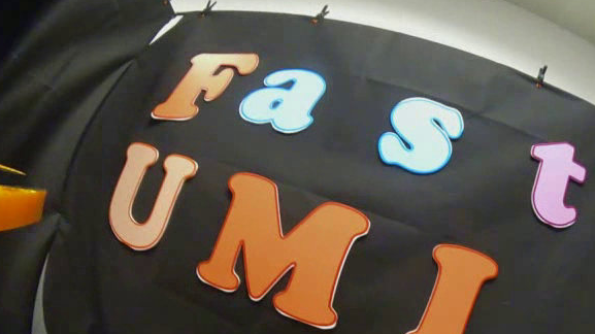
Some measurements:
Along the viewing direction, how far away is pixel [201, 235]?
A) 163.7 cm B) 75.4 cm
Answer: B)
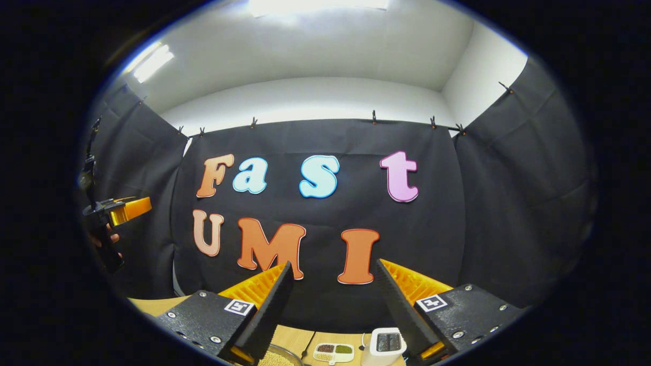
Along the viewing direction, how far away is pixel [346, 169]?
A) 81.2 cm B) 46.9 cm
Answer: A)
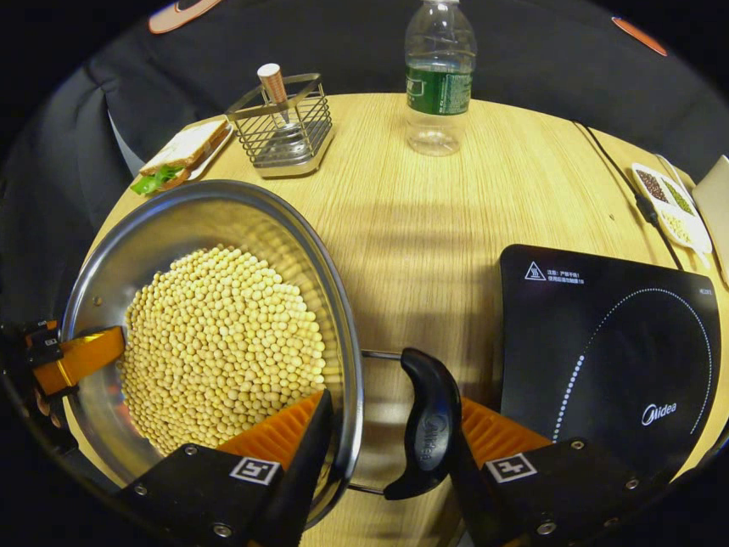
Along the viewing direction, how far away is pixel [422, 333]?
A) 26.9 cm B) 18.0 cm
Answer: B)
